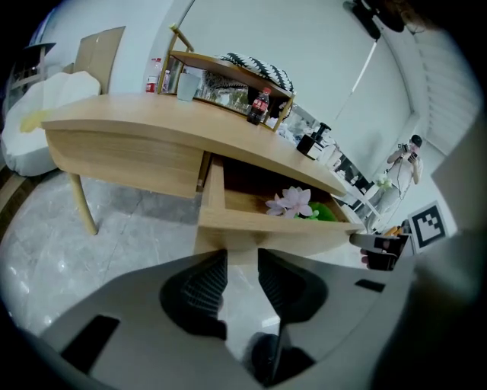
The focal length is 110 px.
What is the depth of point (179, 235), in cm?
44.1
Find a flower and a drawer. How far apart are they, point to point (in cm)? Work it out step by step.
Flower: pixel (294, 201), depth: about 19.6 cm
Drawer: pixel (229, 203), depth: about 17.4 cm
Offset across the image: about 11.4 cm
Depth offset = 19.6 - 17.4 = 2.2 cm
Distance = sqrt(offset across the image^2 + depth offset^2) = sqrt(11.4^2 + 2.2^2) = 11.6 cm
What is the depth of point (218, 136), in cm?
13.4
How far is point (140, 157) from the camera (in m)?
0.139
